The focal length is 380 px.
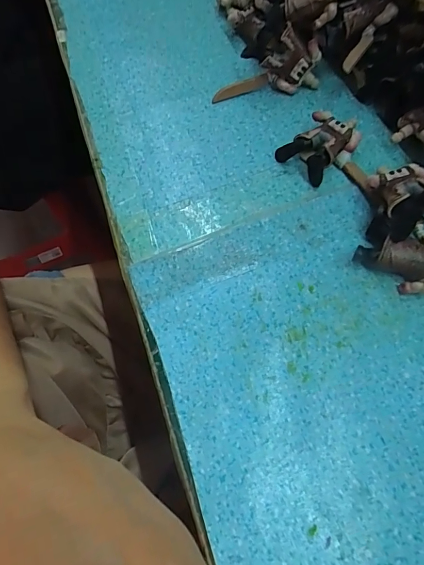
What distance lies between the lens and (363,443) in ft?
0.62

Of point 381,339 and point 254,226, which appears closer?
point 381,339

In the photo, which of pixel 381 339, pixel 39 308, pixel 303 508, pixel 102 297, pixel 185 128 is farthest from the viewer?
pixel 102 297

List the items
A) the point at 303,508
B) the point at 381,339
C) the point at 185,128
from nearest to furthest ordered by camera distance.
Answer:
the point at 303,508 → the point at 381,339 → the point at 185,128

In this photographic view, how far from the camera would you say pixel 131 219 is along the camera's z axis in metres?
0.24

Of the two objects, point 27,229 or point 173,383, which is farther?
point 27,229

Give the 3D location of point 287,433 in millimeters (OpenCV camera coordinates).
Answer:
(38, 76, 190)

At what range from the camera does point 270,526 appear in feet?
0.57

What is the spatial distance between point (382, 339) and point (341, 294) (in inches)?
1.32

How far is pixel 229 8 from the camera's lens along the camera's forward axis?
12.57 inches

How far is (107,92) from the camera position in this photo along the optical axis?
0.962 ft

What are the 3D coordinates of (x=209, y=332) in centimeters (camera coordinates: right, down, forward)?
(-0.2, 2.8, 21.4)

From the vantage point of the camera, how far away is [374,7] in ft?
0.86

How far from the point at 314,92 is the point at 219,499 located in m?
0.28

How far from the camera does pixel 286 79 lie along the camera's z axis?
28.8 centimetres

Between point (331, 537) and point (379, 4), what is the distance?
32.2 cm

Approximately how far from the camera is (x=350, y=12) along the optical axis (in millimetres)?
262

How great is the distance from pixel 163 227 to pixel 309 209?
0.10 m

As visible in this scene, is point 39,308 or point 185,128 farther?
point 39,308

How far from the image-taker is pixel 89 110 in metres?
0.29

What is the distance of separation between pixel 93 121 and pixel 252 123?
11.8 cm

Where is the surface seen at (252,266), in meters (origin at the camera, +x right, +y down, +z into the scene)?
(0.024, -0.010, 0.230)

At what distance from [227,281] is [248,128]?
0.407 feet
